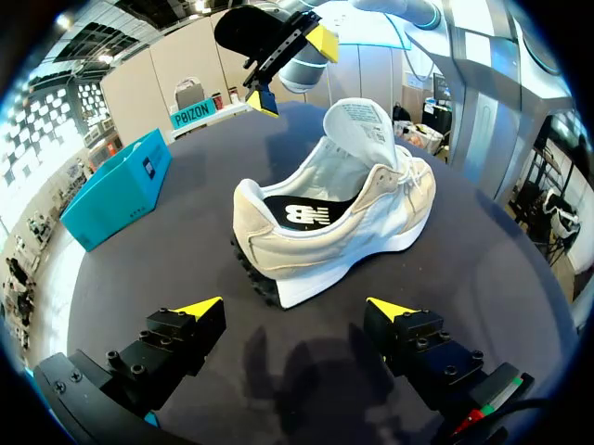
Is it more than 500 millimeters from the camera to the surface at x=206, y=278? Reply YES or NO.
NO.
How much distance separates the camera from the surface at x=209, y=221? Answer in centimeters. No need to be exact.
About 31 centimeters.
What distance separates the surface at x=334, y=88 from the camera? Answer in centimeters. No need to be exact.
About 188 centimeters.
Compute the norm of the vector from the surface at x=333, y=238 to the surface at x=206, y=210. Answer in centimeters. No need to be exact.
About 26 centimeters.
